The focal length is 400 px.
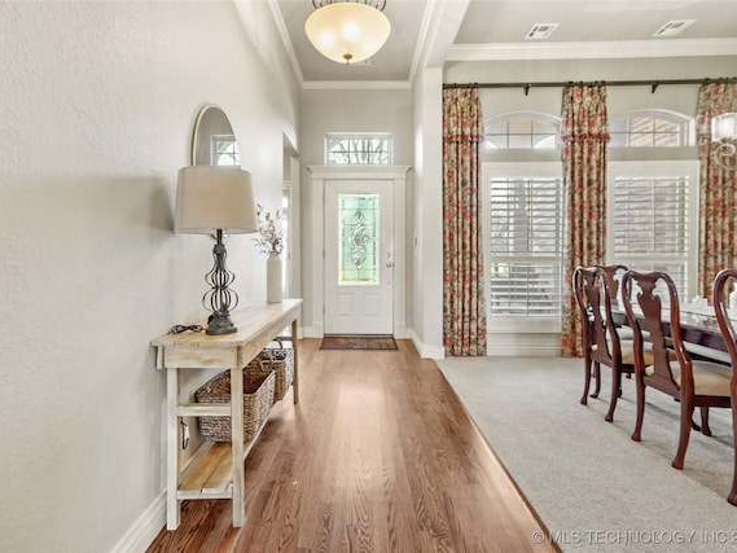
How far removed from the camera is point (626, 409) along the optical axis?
2.95 m

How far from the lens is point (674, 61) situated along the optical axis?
4608mm

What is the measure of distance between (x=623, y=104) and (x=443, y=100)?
2.03m

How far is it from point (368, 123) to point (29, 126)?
15.4 feet

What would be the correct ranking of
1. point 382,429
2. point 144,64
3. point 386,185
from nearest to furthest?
point 144,64 < point 382,429 < point 386,185

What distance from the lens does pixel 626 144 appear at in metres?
4.67

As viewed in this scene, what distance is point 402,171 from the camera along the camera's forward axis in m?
5.27

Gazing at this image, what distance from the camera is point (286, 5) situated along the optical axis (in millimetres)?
3575

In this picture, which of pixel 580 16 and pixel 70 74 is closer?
pixel 70 74

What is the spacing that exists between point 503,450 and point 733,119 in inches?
127

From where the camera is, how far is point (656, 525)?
167 cm

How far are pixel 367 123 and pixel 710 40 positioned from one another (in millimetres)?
3878

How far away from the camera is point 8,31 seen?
909 mm

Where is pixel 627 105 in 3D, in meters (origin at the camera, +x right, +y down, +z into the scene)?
(2.90, -1.92, 4.59)

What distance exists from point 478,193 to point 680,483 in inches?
124

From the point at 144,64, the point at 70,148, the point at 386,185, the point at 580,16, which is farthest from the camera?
the point at 386,185

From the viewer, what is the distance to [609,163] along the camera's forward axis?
180 inches

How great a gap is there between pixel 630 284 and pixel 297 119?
13.2ft

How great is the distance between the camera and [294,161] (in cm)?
525

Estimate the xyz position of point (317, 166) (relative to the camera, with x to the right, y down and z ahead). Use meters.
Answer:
(-0.67, -1.45, 5.24)

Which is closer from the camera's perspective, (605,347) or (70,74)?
(70,74)

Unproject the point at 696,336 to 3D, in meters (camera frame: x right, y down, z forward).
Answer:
(1.71, 0.31, 2.15)
